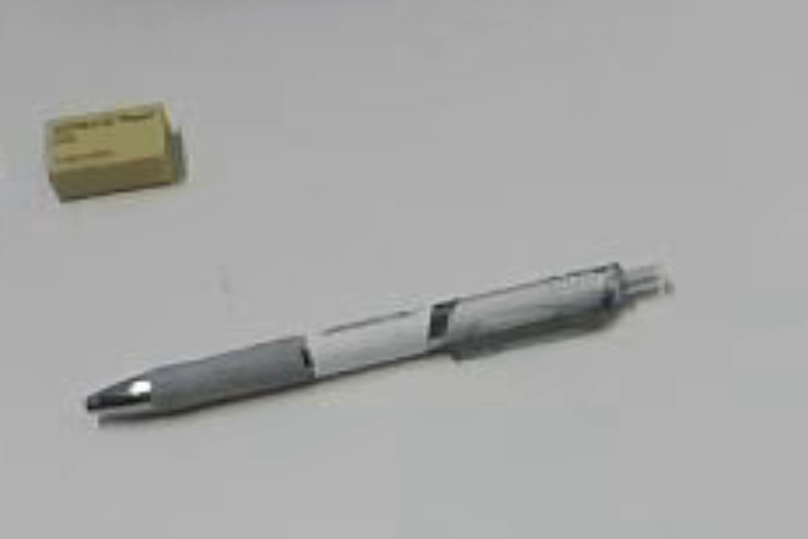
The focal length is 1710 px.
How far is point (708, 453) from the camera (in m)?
0.410
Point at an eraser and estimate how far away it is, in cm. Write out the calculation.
Pixel: (117, 148)
Endpoints: (46, 162), (177, 141)
Size in pixels = √((177 − 46)² + (162 − 141)²) = 133 px
Physical size ≈ 3.5 cm
Depth = focal length × physical size ÷ size in pixels = 1710 × 3.5 ÷ 133 = 45.0 cm
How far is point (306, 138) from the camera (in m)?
0.477
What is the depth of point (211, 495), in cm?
40.5
